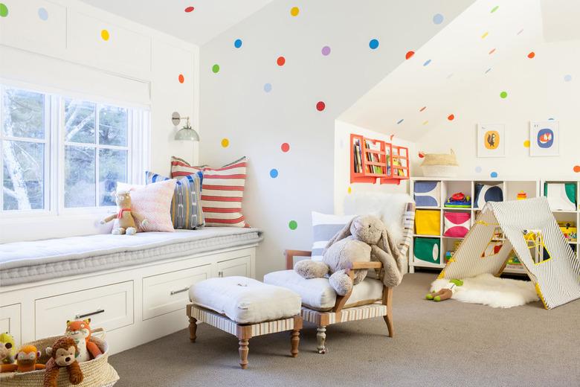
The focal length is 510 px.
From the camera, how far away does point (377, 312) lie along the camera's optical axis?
2916 mm

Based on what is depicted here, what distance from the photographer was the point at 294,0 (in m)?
3.75

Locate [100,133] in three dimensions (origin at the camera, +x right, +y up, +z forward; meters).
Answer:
(-1.31, 0.41, 3.49)

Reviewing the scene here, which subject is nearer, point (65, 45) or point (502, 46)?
point (65, 45)

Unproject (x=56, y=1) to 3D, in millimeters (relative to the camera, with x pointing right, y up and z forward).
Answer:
(-1381, 1139, 2994)

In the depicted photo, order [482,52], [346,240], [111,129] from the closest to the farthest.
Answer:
1. [346,240]
2. [111,129]
3. [482,52]

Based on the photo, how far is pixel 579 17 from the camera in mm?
4371

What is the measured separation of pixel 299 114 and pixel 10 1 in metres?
1.93

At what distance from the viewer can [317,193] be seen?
3.68m

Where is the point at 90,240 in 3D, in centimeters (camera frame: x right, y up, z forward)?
(-115, -27, 291)

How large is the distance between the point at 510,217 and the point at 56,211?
3302 millimetres

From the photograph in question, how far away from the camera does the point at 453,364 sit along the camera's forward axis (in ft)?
8.34

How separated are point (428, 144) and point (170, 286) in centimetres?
348

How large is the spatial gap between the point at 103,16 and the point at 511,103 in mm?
3954

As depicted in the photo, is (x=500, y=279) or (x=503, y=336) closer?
(x=503, y=336)

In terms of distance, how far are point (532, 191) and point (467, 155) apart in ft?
2.40

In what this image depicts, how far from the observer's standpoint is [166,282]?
3.01 meters

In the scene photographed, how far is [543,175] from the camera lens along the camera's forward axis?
5.04 meters

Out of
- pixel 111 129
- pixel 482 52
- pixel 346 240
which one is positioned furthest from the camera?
pixel 482 52

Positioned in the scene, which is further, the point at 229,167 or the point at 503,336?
the point at 229,167

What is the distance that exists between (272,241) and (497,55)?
2.71 meters

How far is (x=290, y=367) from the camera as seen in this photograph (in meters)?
2.51

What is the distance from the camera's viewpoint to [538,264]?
389 cm
